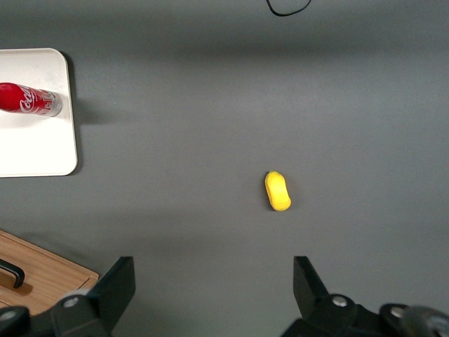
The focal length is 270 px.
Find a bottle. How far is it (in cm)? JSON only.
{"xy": [19, 98], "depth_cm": 46.4}
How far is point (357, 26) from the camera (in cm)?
55.6
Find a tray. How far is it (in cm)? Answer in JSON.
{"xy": [38, 145], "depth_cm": 58.5}
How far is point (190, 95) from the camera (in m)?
0.573
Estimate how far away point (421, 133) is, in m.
0.583
